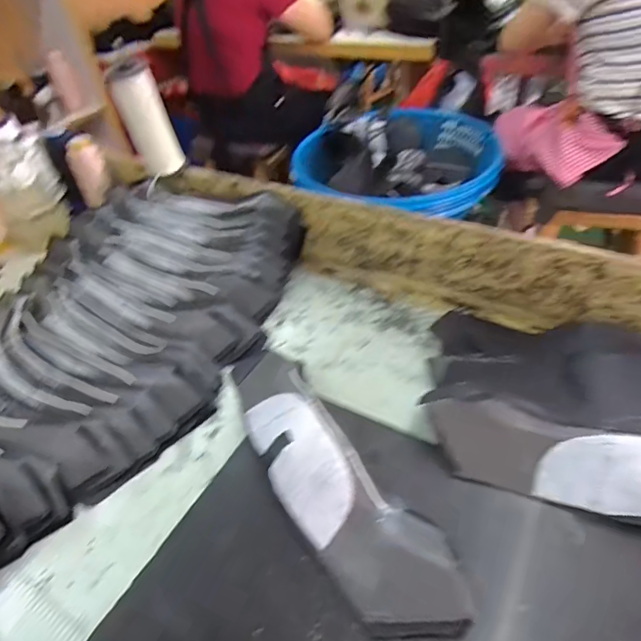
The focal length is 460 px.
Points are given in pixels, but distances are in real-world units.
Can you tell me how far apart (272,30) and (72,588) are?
150.0cm

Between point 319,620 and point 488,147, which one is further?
point 488,147

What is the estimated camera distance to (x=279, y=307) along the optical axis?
1.961 ft

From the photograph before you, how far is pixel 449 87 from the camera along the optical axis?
1331 millimetres

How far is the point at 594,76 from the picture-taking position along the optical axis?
939 millimetres

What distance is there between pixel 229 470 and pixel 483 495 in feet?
0.70

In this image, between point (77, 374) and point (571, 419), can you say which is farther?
point (77, 374)

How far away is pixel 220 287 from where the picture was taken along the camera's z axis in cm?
58.1

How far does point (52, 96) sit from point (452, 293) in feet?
5.63

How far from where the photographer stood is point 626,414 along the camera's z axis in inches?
14.67

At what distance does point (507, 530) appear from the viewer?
13.45 inches

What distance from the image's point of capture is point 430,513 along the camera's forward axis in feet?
1.15

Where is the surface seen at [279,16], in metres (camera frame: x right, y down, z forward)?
(-0.125, -0.913, 1.369)

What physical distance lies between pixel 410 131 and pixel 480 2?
0.38 meters

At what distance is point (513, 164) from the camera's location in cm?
122.6

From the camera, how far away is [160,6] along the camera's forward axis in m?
1.93

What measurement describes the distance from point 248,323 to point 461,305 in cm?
26.7

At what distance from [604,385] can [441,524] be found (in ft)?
0.63

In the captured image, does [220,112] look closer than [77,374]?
No

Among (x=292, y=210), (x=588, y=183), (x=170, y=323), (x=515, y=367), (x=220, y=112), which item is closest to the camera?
(x=515, y=367)

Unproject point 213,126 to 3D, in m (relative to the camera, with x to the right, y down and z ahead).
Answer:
(-0.371, -0.672, 1.575)

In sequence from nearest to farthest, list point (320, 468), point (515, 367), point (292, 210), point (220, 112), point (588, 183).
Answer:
point (320, 468), point (515, 367), point (292, 210), point (588, 183), point (220, 112)

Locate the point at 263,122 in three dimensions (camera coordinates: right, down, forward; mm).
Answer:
(-193, -669, 1534)
